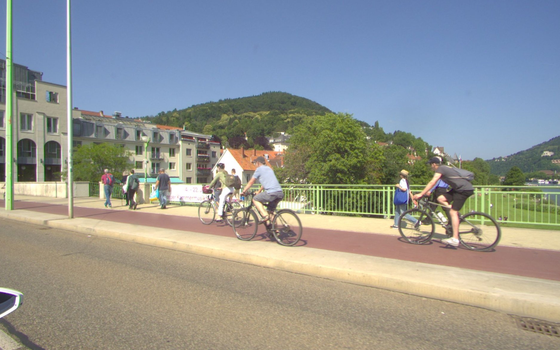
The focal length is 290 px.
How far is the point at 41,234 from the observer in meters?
8.40

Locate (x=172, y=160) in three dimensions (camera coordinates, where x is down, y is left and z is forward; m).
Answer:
(-2.74, 20.79, 57.15)

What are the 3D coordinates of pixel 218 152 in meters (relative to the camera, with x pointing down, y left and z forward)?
(-4.80, 13.90, 66.17)

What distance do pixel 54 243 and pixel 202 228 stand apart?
3502 millimetres

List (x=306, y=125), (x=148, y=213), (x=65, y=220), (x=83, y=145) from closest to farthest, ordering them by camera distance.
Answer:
(x=65, y=220) < (x=148, y=213) < (x=306, y=125) < (x=83, y=145)

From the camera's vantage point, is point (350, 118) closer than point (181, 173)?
Yes

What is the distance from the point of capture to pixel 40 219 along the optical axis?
34.2 feet

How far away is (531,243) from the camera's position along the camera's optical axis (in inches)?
231

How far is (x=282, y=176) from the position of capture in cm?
595

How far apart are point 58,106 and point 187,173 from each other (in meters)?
22.8

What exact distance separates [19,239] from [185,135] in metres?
55.1

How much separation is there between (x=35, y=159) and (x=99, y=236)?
43622mm

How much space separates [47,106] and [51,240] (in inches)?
1764

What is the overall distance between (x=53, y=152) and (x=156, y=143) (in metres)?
15.6

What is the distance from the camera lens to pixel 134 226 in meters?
8.29

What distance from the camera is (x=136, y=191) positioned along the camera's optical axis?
1314 centimetres

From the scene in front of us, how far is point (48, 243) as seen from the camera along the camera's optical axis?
7158mm

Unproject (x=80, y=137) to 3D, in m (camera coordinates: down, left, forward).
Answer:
(-5.60, 30.77, 45.61)

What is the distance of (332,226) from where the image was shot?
8012 mm

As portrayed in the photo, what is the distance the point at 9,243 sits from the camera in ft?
23.5

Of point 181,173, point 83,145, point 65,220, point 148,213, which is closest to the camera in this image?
point 65,220

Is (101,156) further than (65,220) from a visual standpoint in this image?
Yes

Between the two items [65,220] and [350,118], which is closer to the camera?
[65,220]
